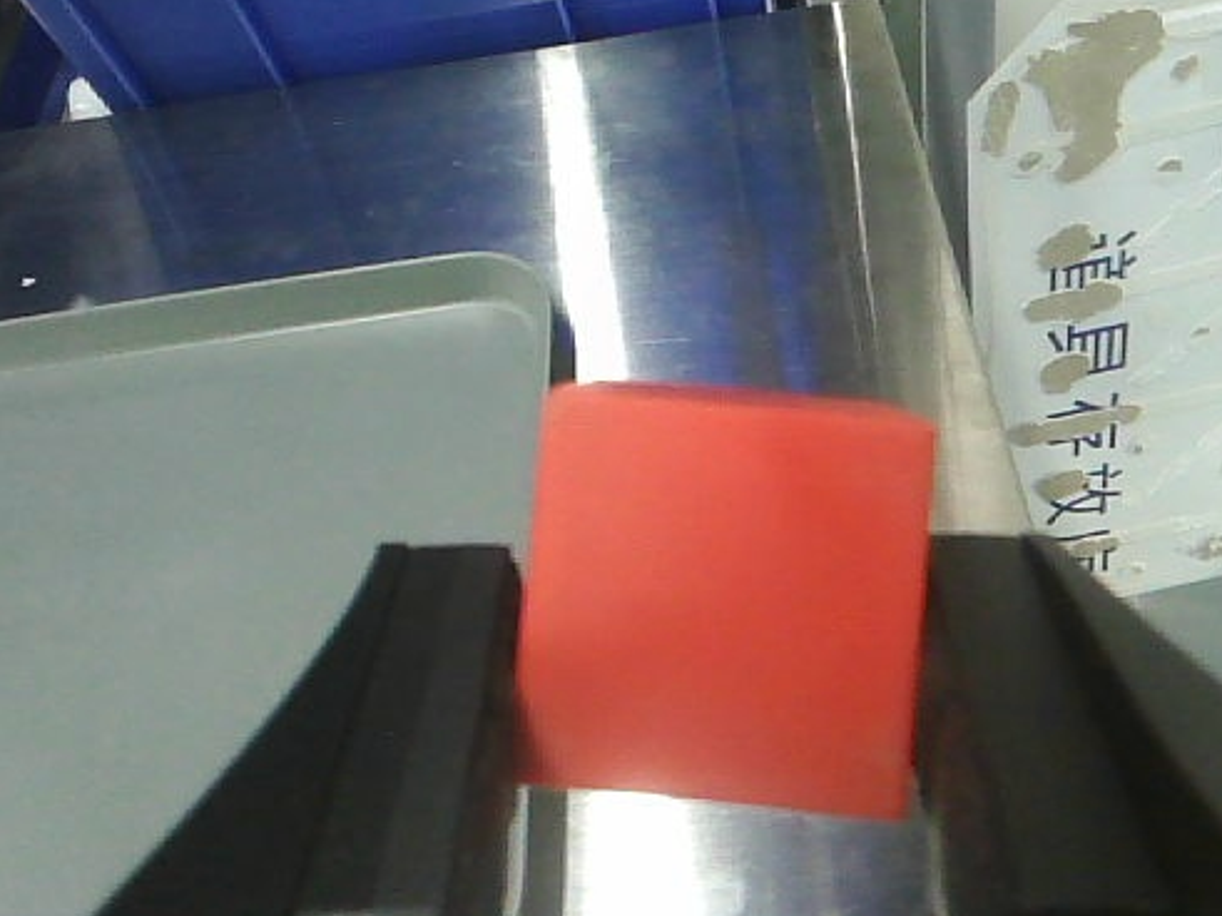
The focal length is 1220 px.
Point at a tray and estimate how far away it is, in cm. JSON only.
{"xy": [217, 484], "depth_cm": 38.3}
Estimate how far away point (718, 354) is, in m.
0.388
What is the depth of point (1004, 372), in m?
0.973
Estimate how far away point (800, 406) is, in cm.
10.1
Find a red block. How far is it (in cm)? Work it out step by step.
Location: (725, 593)
Opposite edges: (709, 799), (740, 392)
Apparent size = sqrt((740 - 709)**2 + (799 - 392)**2) = 408 px
Real size ~ 3.3 cm
Distance from the camera = focal length * real size / apparent size = 1220 * 3.3 / 408 = 9.9 cm
